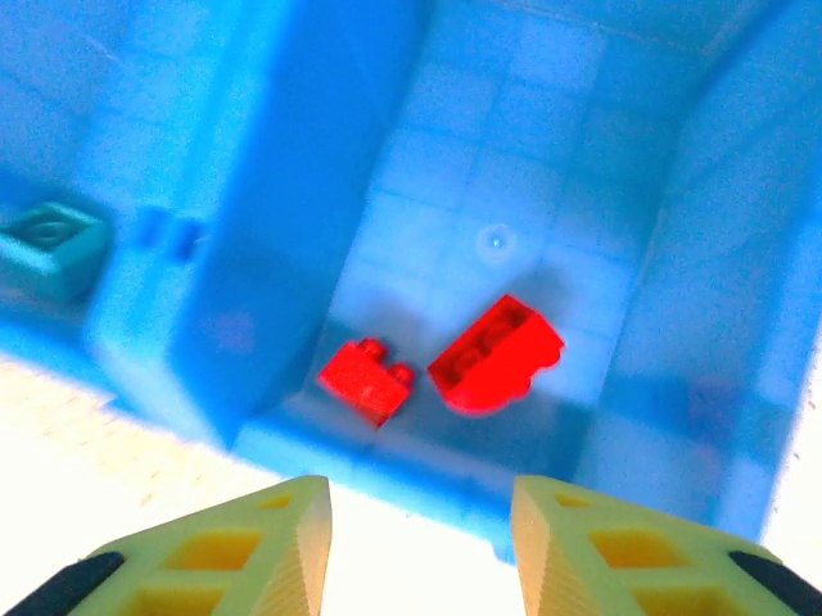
Relative to the photo, should the bin at 312,176 be pushed down or up so it arrives at the red lego at 486,371?
down
Measured against the red lego at 486,371, does the bin at 312,176 sit left or right in the frame?
left
Can you confirm whether the red lego at 486,371 is wider than 0.02 m? (Y/N)
Y
